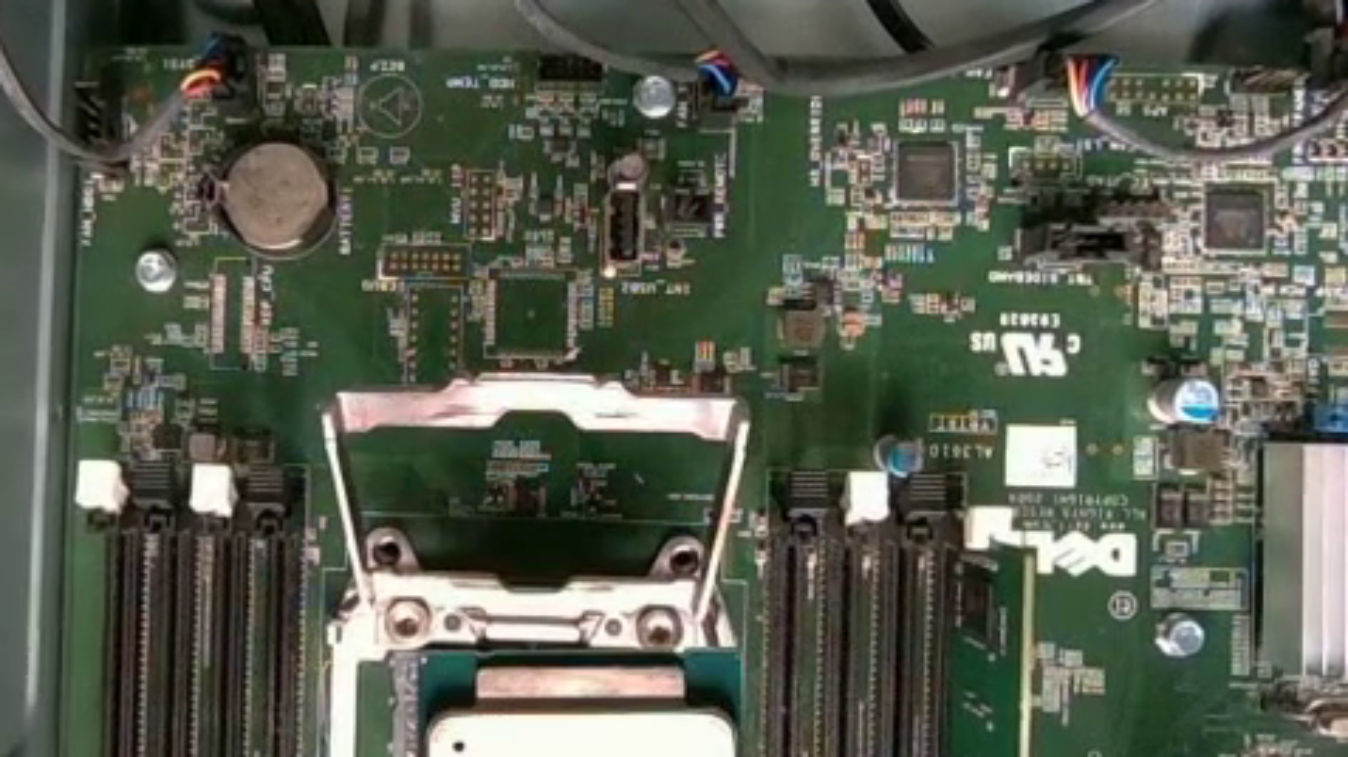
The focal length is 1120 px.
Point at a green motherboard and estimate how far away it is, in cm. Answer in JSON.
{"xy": [1030, 360], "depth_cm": 20.9}
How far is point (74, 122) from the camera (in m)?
0.212
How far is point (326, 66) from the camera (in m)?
0.215
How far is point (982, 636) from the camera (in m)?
0.191
